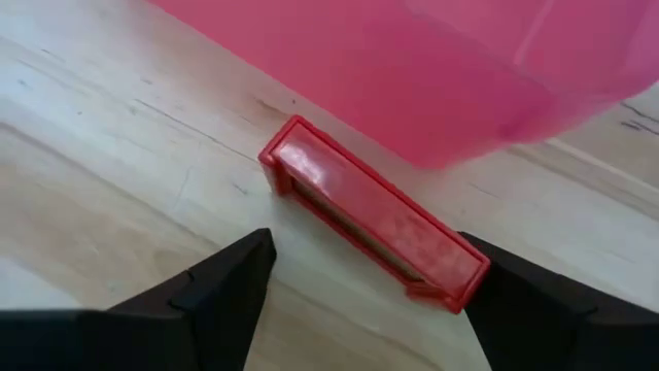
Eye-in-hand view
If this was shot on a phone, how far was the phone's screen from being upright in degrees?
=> 74
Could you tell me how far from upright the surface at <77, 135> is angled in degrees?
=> 90
